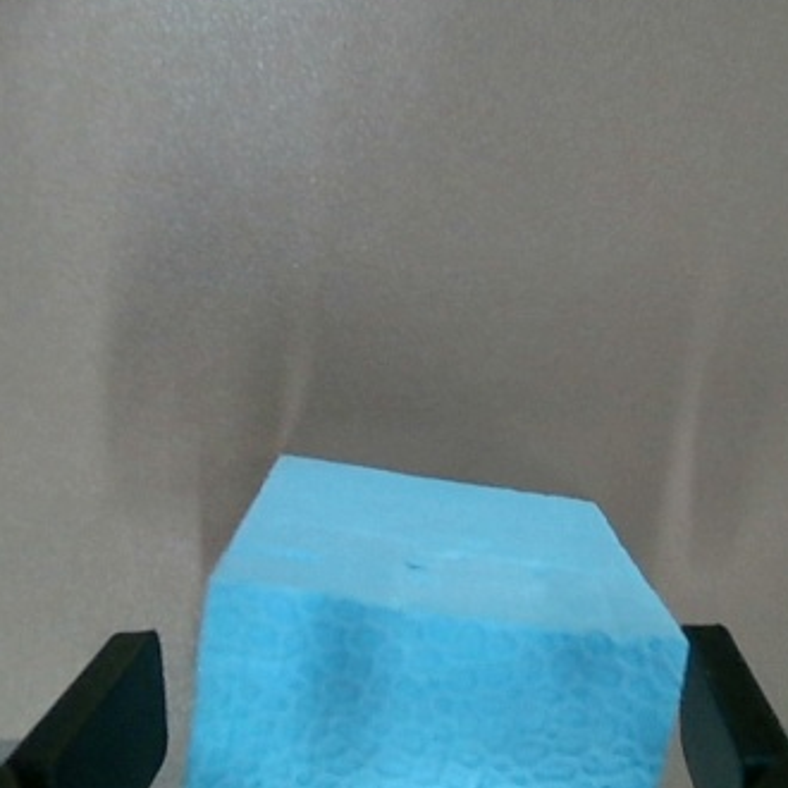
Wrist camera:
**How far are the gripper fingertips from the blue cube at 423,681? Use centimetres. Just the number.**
5.9

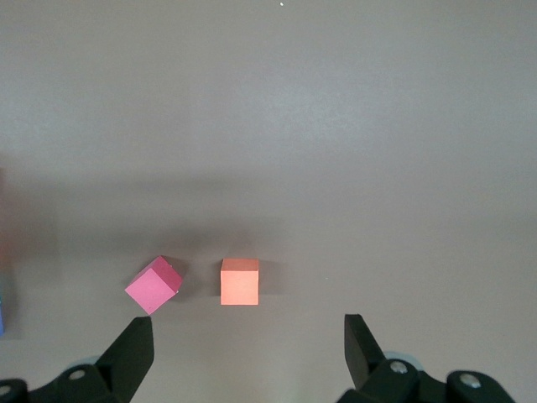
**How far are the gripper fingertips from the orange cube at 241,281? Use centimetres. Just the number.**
37.2

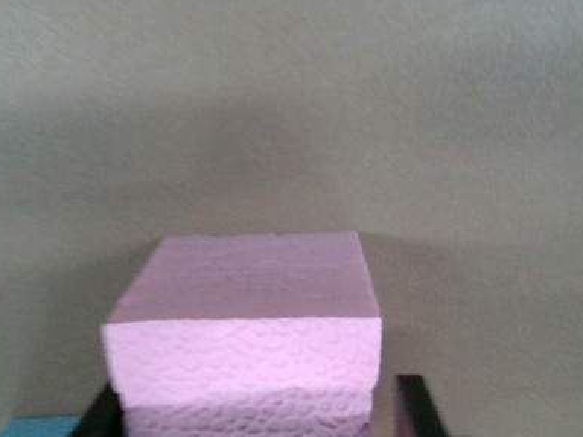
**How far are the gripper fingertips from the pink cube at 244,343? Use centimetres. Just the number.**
4.8

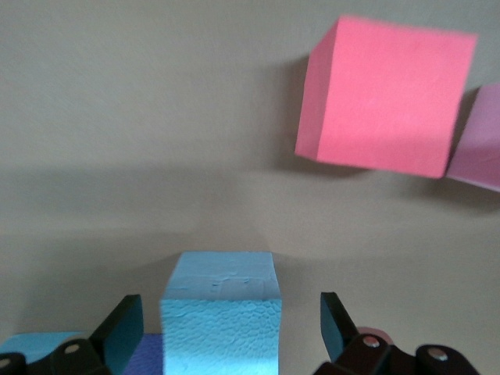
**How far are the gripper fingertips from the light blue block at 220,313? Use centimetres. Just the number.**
2.0

